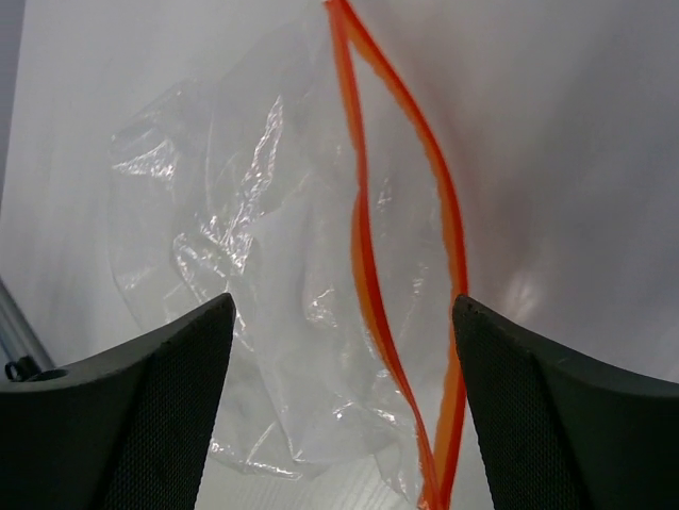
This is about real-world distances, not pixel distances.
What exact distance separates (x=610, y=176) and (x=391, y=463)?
0.182 metres

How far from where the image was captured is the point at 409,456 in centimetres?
22.5

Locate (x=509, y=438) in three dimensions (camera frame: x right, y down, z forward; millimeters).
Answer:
(42, 45, 100)

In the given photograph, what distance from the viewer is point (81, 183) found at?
1.327 ft

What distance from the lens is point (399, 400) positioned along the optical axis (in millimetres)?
225

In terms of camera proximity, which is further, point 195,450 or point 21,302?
point 21,302

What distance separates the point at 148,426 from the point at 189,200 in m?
0.244

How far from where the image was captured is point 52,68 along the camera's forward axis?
1.346 feet

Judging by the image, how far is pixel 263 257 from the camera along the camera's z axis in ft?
0.888

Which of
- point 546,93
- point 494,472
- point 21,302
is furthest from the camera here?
point 21,302

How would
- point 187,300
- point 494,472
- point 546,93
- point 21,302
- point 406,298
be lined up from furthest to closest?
point 21,302 → point 187,300 → point 406,298 → point 546,93 → point 494,472

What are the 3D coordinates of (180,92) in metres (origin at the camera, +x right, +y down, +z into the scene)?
(-0.114, -0.117, 0.300)

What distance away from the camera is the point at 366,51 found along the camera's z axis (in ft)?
0.680

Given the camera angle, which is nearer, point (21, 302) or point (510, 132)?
point (510, 132)

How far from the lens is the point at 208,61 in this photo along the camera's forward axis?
0.280 metres

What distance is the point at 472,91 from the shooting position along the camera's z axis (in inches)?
7.25

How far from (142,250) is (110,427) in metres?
0.309

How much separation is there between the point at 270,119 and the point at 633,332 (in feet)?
0.705

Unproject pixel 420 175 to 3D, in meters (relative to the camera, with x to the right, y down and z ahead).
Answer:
(0.039, -0.039, 0.201)

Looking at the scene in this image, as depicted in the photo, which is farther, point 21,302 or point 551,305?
point 21,302

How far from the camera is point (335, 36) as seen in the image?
216 millimetres

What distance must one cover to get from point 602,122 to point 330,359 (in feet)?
0.592

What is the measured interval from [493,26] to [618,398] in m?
0.167
